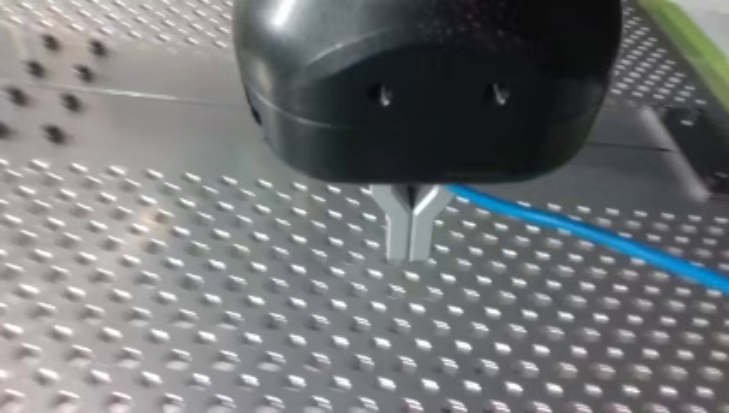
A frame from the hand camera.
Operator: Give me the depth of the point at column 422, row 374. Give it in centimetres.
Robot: The distance from the camera to the point at column 422, row 374 is 24.1 cm.
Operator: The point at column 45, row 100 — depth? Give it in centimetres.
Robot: From where the picture was taken, the point at column 45, row 100 is about 31.9 cm away.
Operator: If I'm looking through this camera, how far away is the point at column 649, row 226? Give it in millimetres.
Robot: Along the camera's viewing axis, the point at column 649, row 226 is 333 mm out.
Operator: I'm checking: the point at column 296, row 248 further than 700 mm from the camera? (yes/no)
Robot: no
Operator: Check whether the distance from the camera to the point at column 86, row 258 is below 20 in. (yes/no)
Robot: yes
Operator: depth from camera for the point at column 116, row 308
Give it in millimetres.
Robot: Along the camera's viewing axis, the point at column 116, row 308 is 238 mm out.
